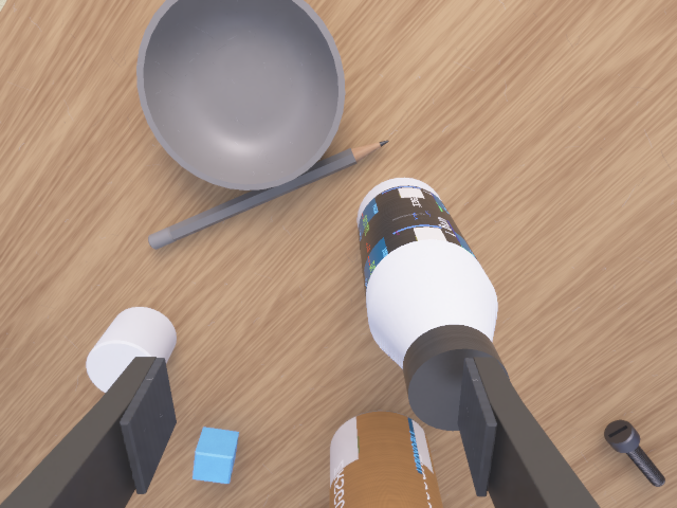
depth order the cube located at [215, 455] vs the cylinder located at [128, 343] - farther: the cube
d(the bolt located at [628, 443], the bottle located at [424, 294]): 24.4 centimeters
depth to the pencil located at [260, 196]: 26.9 centimeters
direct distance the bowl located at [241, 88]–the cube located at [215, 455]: 22.0 centimeters
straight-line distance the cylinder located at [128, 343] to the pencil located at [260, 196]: 10.4 centimeters
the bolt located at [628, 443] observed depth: 32.7 centimeters
